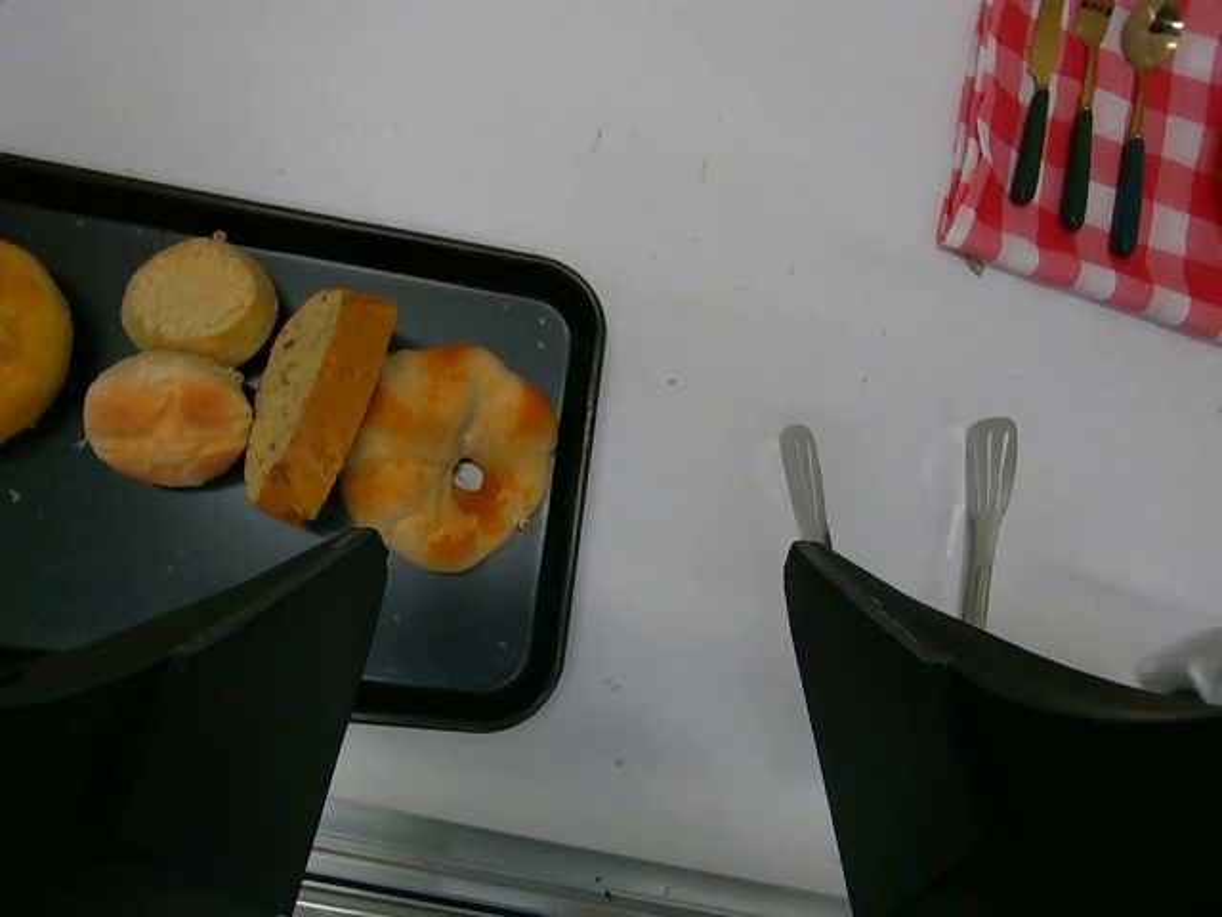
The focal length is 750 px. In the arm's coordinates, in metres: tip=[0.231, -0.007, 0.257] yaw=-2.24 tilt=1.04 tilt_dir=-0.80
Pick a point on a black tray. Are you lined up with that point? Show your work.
Black tray: pixel (104, 553)
Where the gripper would land if lowered straight down: (499, 562)
Gap right in the picture ~ -0.186 m
Gap up in the picture ~ 0.002 m
Picture right, in the arm's axes = (cos(yaw), sin(yaw)) = (cos(-2.24), sin(-2.24)) = (-0.620, -0.784)
Picture up, in the arm's axes = (-sin(yaw), cos(yaw)) = (0.784, -0.620)
Move = gap right * picture right + gap up * picture up = -0.186 * (-0.620, -0.784) + 0.002 * (0.784, -0.620) = (0.117, 0.145) m
Target = tip + move = (0.231, -0.007) + (0.117, 0.145) = (0.348, 0.138) m
Length of the move = sqrt(0.117**2 + 0.145**2) = 0.186 m
Lined up (within 0.02 m)? 0.186 >= 0.02, so no
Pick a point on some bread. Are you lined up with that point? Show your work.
Bread: pixel (329, 352)
Where the gripper would land if lowered straight down: (499, 562)
Gap right in the picture ~ -0.078 m
Gap up in the picture ~ 0.084 m
Picture right, in the arm's axes = (cos(yaw), sin(yaw)) = (cos(-2.24), sin(-2.24)) = (-0.620, -0.784)
Picture up, in the arm's axes = (-sin(yaw), cos(yaw)) = (0.784, -0.620)
Move = gap right * picture right + gap up * picture up = -0.078 * (-0.620, -0.784) + 0.084 * (0.784, -0.620) = (0.114, 0.009) m
Target = tip + move = (0.231, -0.007) + (0.114, 0.009) = (0.345, 0.002) m
Length of the move = sqrt(0.114**2 + 0.009**2) = 0.114 m
Lined up (within 0.02 m)? 0.114 >= 0.02, so no
